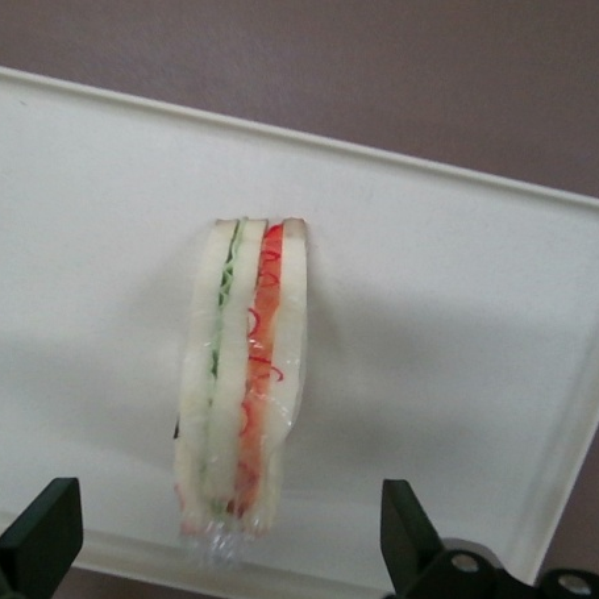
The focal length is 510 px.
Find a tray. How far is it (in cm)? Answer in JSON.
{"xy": [20, 237], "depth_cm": 26.8}
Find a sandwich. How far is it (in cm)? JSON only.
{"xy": [241, 402], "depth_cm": 20.2}
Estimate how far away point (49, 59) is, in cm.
24.8
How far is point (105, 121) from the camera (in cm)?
25.3
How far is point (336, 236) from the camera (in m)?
0.262
